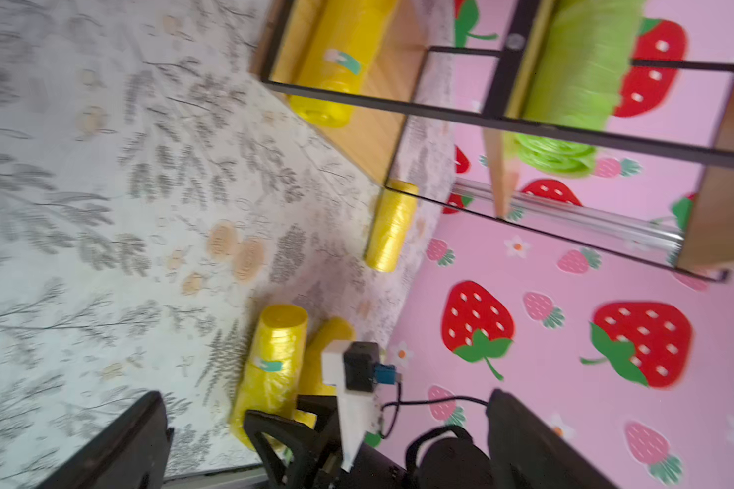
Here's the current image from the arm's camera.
Would light from a torch held at the yellow plastic roll at [277, 350] have to travel left or right across the picture to reach the green roll at [598, 12]?
=> right
Flicking between left and right images of a stereo camera here, which would appear to jump more: the green roll at [598, 12] or the yellow plastic roll at [277, 350]?
=> the green roll
Relative to the green roll at [598, 12], does the yellow plastic roll at [277, 350] belong to the background or the foreground of the shot?
=> the background
